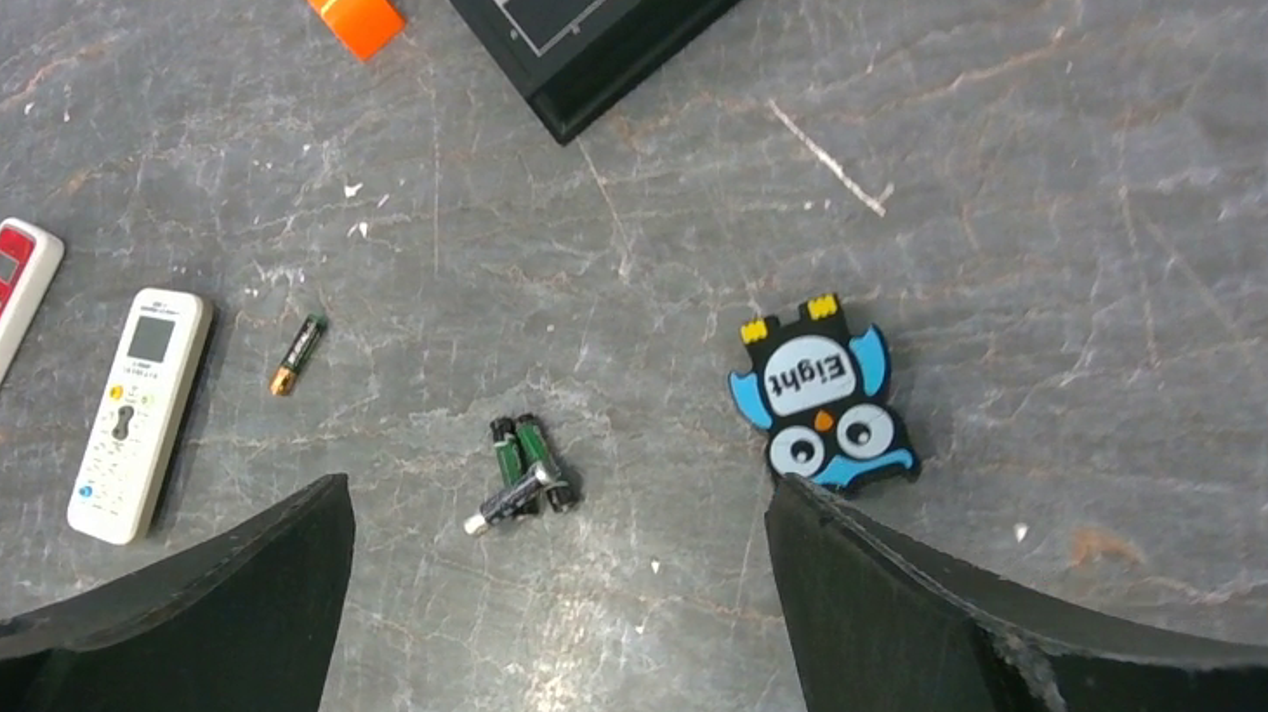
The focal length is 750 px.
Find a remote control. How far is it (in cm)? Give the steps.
Location: (155, 365)
Edges: (100, 539), (178, 292)
Apparent size = sqrt((178 - 100)**2 + (539 - 292)**2) = 259 px
Physical size ~ 13.0 cm
Distance = focal length * physical size / apparent size = 750 * 13.0 / 259 = 37.6 cm
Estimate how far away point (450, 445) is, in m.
0.33
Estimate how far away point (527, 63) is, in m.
0.31
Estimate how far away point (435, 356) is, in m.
0.34
